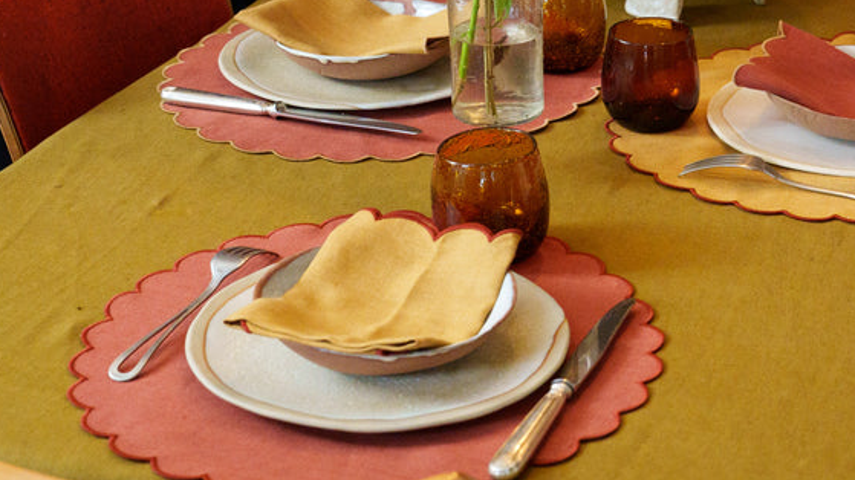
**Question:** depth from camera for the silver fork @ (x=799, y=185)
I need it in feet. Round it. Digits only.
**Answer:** 6

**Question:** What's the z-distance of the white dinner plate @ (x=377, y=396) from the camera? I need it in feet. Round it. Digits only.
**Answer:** 5

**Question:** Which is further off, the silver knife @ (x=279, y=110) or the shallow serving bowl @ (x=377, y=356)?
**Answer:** silver knife

